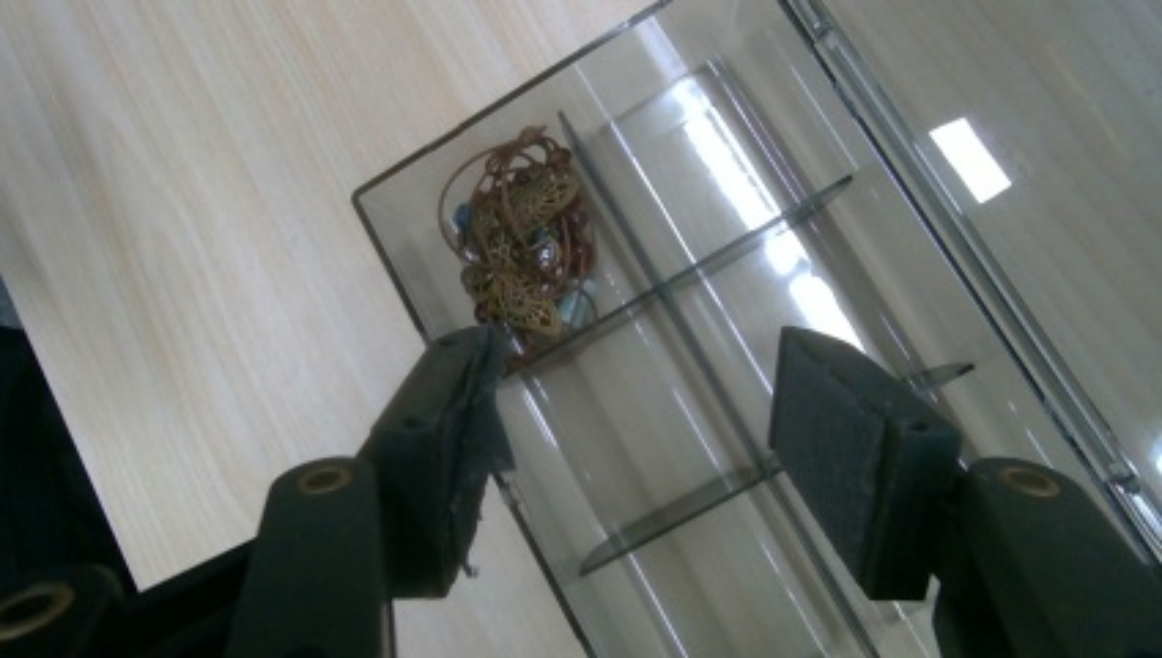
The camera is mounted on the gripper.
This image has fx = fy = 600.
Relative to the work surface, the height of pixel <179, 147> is 0.0 in.
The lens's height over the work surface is 7.6 in.
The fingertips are 3.2 in off the work surface.
